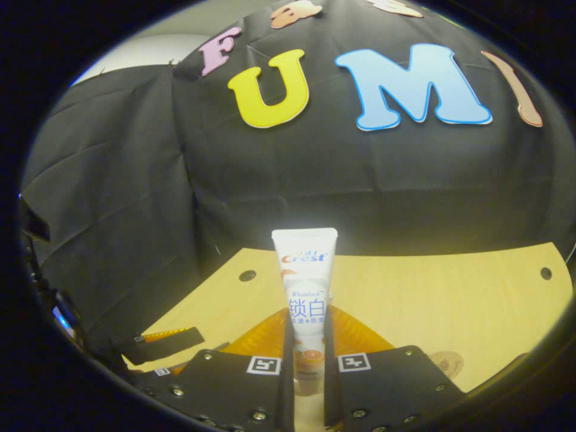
Query: What depth does the camera see the spot at [231, 202] at, in mm? Return JSON.
Result: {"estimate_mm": 814}
Query: From where the camera is, is the toothpaste seen at [306, 288] the more distant one compared to the spot at [381, 292]? Return JSON.
Result: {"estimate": false}
Query: So how far is the spot at [228, 112] from the toothpaste seen at [306, 288], in mm? Return JSON.
Result: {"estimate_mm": 774}
